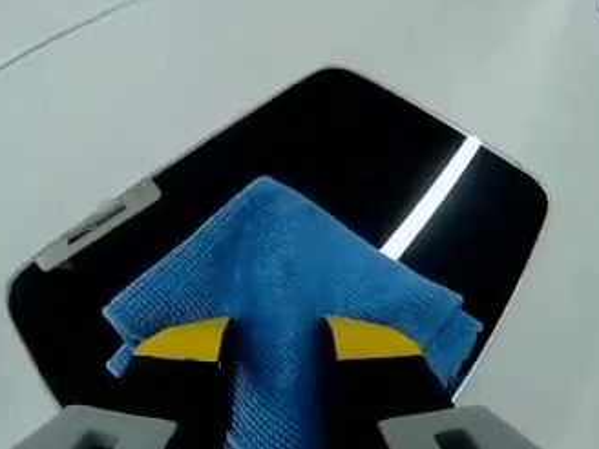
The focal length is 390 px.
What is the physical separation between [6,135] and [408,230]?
0.797 feet

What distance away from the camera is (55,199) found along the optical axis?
0.169 metres

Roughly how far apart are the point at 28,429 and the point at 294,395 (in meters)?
0.107

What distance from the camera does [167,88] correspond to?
0.221 meters

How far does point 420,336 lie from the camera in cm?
12.6

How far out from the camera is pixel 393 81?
23.3cm

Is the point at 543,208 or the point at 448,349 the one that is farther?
the point at 543,208

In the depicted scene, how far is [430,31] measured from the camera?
0.276 metres

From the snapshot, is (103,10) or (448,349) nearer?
(448,349)

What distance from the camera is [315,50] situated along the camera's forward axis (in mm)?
250

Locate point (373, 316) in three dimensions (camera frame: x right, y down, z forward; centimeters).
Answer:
(2.6, 3.2, 13.0)

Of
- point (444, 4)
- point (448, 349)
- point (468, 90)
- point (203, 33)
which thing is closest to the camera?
point (448, 349)

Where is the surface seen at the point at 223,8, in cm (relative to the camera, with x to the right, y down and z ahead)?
(-6.2, -18.0, 28.3)

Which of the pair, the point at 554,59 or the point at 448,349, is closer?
the point at 448,349

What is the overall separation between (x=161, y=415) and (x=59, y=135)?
0.633ft

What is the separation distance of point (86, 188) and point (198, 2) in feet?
0.692

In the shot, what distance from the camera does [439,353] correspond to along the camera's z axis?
0.123 meters

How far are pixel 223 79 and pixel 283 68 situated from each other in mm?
40

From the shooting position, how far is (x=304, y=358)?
12.0 cm

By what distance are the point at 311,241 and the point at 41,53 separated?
27.8 centimetres

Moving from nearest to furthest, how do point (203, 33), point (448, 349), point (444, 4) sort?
point (448, 349) < point (203, 33) < point (444, 4)

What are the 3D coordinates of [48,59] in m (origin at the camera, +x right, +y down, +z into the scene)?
(-0.201, -0.124, 0.240)

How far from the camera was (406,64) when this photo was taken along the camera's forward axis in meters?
0.244
